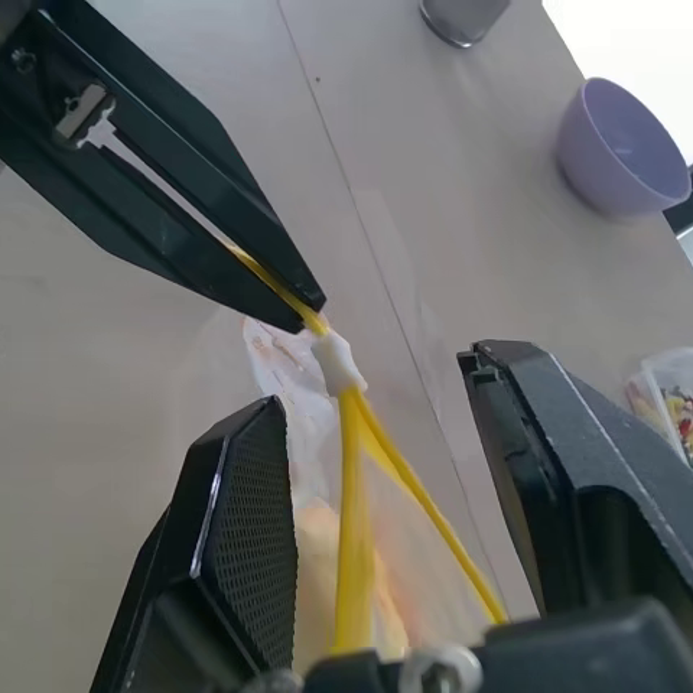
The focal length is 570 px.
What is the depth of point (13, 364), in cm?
20.8
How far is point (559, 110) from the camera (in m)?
0.604
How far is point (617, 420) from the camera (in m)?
0.065
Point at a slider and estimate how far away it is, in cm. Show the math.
Pixel: (337, 360)
Edge pixels: (323, 335), (347, 388)
Size in pixels = sqrt((347 - 323)^2 + (388 - 335)^2) = 58 px
True size ≈ 1.2 cm
Distance = focal length * true size / size in pixels = 570 * 1.2 / 58 = 11.8 cm
